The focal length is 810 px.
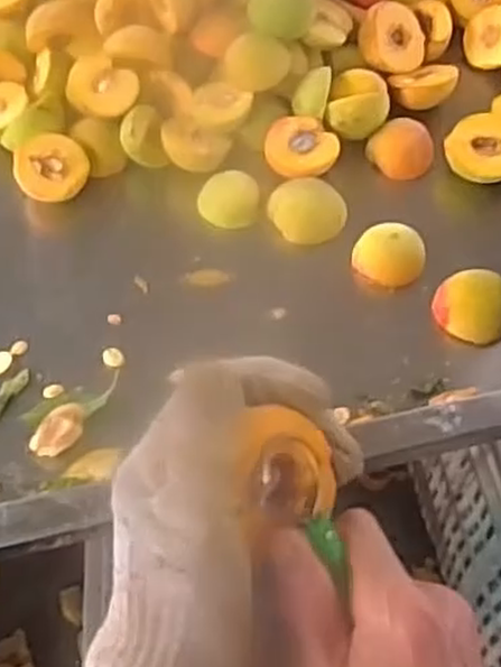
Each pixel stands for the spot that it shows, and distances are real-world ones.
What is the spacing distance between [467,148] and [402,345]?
0.660 feet

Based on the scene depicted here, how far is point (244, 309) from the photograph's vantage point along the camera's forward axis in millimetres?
629

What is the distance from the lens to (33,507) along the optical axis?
48.6cm

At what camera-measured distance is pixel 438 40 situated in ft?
2.622

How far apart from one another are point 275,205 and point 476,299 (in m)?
0.186

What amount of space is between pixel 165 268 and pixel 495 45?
1.377 feet

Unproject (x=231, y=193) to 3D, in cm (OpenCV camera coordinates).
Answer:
(-1.5, -11.8, 67.9)

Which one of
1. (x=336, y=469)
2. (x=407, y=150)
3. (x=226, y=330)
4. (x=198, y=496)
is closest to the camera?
(x=198, y=496)

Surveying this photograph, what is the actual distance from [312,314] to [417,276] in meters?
0.092

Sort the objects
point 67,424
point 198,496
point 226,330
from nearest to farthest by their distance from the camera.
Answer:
point 198,496 → point 67,424 → point 226,330

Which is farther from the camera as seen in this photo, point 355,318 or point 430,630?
point 355,318

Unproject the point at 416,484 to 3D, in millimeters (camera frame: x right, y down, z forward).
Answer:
(190, 171, 930)

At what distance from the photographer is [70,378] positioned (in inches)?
23.23

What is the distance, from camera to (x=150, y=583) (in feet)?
0.978

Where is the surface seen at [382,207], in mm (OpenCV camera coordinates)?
(126, -120, 765)

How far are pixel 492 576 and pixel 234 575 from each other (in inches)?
19.65

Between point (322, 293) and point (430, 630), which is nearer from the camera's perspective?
point (430, 630)

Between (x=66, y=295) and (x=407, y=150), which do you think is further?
(x=407, y=150)

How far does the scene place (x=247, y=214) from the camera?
677mm

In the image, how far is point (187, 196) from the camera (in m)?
0.713

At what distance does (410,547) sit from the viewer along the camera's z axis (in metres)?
0.892

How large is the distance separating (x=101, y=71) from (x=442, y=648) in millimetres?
567

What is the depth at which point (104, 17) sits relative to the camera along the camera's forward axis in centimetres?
72.9
